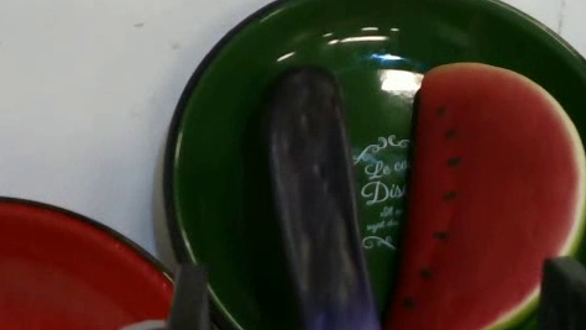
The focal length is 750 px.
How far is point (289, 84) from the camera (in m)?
0.359
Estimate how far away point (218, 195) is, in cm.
36.1
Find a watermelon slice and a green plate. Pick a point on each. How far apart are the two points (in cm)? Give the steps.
Watermelon slice: pixel (500, 181), depth ≈ 33.1 cm
Green plate: pixel (376, 30), depth ≈ 40.4 cm
Gap across the image ≈ 8.8 cm
Depth gap = 40.4 − 33.1 = 7.3 cm
Straight-line distance = √(gap across the image² + depth gap²) = √(8.8² + 7.3²) = 11.4 cm
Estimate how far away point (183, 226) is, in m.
0.332
